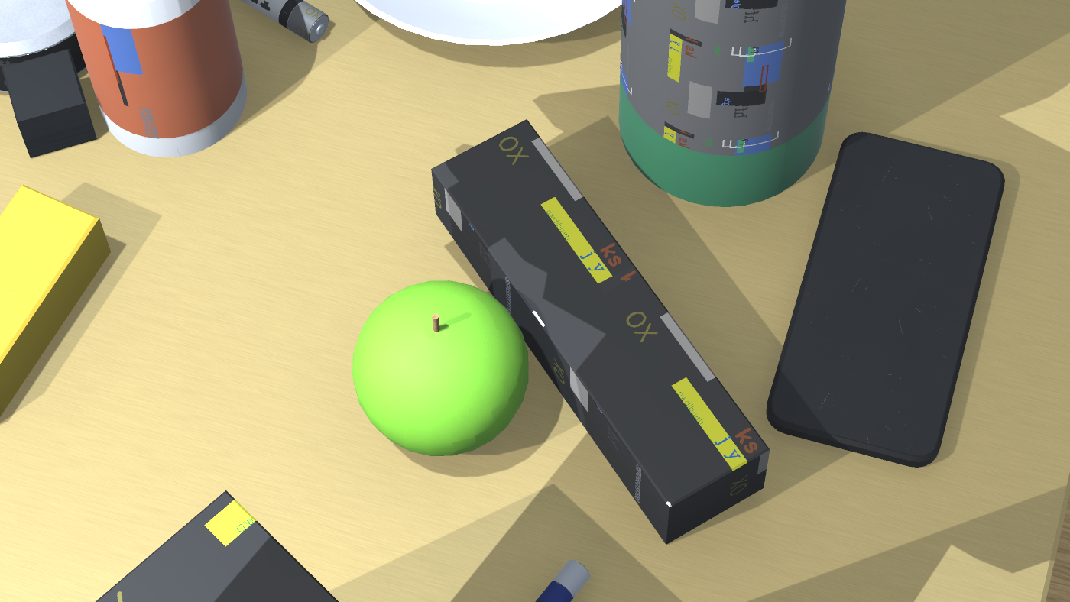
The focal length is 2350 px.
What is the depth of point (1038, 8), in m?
1.031
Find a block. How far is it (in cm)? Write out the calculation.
Location: (49, 103)
Opposite edges: (36, 58), (62, 148)
Size in the image = √((62 − 36)² + (148 − 58)²) = 94 px
Real size ≈ 4.0 cm
Depth = focal length × real size / size in the image = 2350 × 4.0 / 94 = 100.0 cm
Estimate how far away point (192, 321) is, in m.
0.961
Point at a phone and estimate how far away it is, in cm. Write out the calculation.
Location: (886, 300)
Opposite edges: (803, 277), (971, 319)
Size in the image = √((971 − 803)² + (319 − 277)²) = 173 px
Real size ≈ 6.9 cm
Depth = focal length × real size / size in the image = 2350 × 6.9 / 173 = 93.7 cm
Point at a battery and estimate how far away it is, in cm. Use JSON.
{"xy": [565, 583], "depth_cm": 89.2}
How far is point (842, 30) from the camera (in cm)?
102.7
